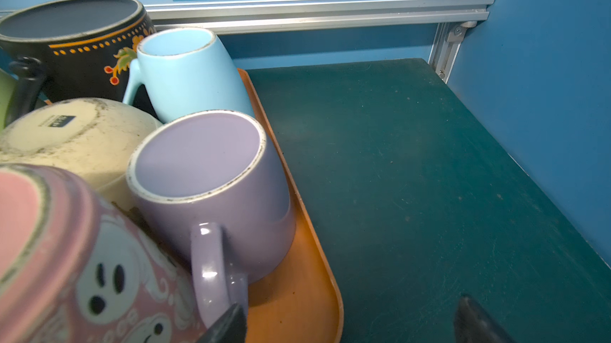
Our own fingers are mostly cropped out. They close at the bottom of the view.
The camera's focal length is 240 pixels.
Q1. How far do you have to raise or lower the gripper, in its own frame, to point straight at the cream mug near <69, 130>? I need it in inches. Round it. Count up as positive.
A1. 2

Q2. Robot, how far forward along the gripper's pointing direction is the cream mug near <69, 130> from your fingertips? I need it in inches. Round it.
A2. 3

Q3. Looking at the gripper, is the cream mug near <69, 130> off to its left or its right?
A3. left

